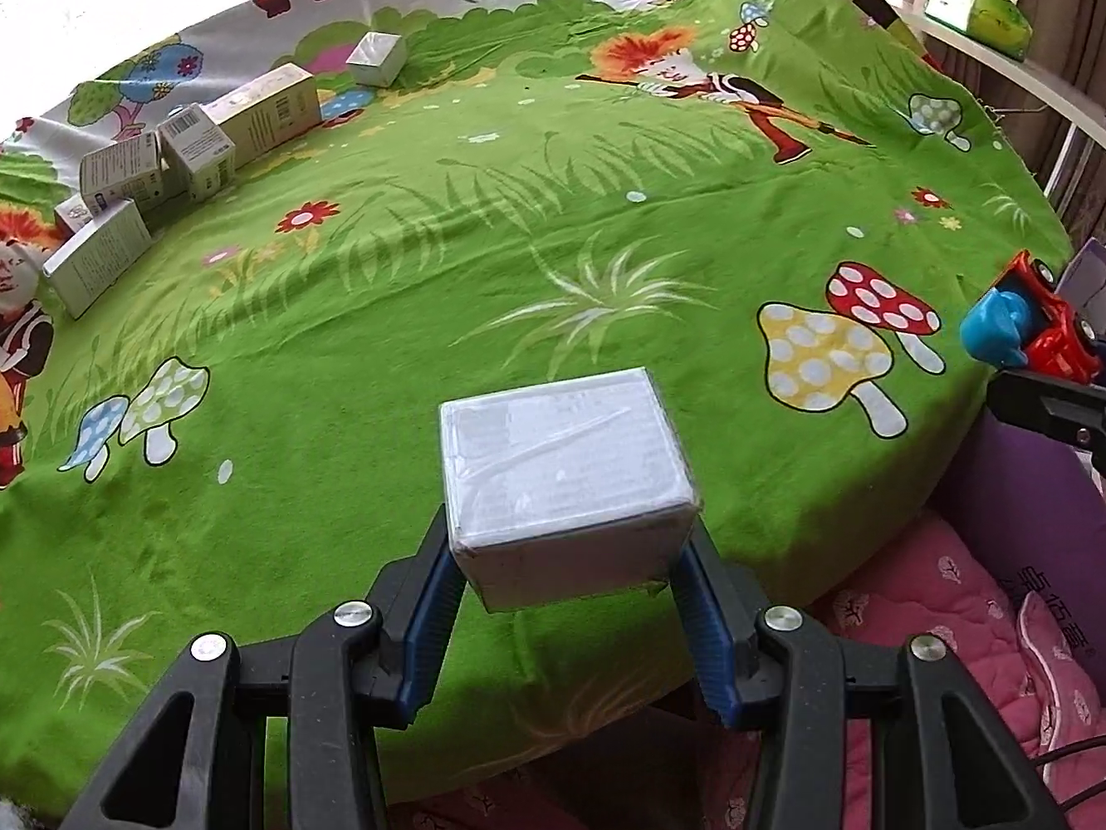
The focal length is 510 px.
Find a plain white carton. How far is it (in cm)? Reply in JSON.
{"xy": [567, 482], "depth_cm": 8.7}
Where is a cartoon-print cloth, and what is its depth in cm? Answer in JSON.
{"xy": [678, 163], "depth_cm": 28.0}
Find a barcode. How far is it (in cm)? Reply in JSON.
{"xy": [189, 118], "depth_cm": 27.2}
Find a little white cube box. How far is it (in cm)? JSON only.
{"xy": [378, 58], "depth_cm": 36.7}
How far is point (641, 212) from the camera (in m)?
0.244
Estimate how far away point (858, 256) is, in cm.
22.6
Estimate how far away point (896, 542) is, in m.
0.192
